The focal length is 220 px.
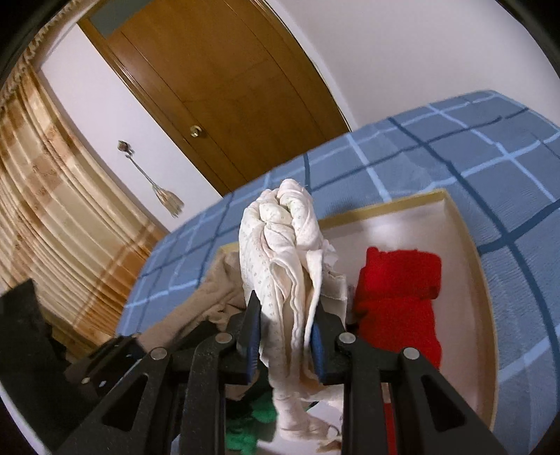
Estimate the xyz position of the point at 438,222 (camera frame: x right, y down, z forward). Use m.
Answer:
(0.149, -0.019, 0.169)

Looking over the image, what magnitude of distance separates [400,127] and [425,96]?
47.3 cm

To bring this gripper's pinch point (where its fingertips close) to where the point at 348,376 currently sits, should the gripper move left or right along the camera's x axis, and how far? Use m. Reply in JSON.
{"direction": "right", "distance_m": 0.020}

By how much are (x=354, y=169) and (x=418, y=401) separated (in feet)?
1.091

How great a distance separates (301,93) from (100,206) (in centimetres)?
153.0

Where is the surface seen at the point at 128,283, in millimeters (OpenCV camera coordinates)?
(-1255, 340, 1406)

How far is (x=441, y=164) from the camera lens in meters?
0.221

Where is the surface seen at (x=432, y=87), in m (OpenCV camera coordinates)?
(0.509, -0.528, 0.464)

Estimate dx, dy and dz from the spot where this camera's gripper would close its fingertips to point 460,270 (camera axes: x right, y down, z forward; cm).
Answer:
(14.4, -1.3, 0.3)

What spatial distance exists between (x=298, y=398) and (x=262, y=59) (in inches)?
58.01

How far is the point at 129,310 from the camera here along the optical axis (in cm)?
43.3

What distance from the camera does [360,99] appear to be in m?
1.024

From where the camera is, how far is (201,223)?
20.45 inches

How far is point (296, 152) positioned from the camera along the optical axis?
1389mm

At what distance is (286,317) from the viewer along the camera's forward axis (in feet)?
0.293

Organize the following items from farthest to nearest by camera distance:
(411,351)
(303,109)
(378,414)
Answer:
(303,109) > (411,351) > (378,414)

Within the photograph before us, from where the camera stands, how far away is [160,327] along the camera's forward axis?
0.127 m

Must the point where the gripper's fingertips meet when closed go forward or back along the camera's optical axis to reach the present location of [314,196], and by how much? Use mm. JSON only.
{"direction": "forward", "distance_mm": 197}

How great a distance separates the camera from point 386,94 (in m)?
0.760

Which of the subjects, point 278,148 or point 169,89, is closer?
point 169,89

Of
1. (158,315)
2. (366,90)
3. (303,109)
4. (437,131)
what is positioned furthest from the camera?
(303,109)

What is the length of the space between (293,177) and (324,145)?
0.121 m

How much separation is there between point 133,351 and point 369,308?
0.165m

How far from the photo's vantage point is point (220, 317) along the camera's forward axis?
0.132m

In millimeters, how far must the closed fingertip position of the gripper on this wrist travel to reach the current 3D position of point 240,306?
34

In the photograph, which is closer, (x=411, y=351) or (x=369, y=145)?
(x=411, y=351)

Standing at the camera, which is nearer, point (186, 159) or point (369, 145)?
point (369, 145)
